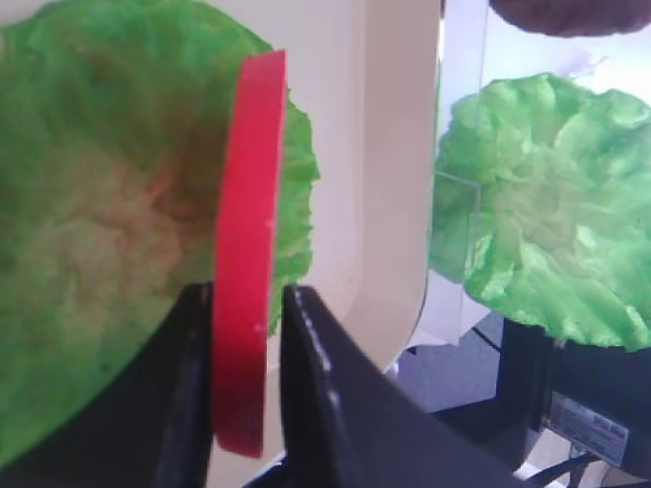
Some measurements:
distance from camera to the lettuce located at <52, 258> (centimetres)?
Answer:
Approx. 14.2 centimetres
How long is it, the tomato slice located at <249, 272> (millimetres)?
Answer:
Approx. 65 millimetres
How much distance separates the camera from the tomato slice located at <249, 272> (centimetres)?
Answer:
Approx. 9.1 centimetres
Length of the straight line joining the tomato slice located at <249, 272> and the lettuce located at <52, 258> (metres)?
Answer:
Approx. 0.067 metres
